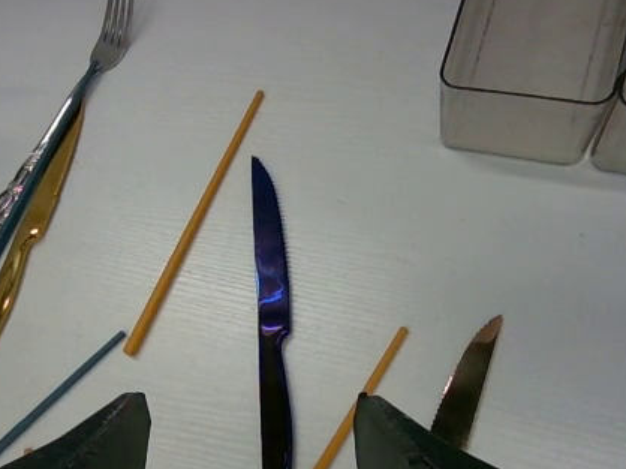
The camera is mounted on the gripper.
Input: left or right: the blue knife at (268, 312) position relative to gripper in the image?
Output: right
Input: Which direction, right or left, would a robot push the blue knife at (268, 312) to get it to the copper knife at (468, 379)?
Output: right
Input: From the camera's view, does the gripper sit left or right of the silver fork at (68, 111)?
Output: right
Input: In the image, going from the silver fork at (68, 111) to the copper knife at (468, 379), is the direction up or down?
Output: down
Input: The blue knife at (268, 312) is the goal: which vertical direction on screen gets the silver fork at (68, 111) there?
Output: down
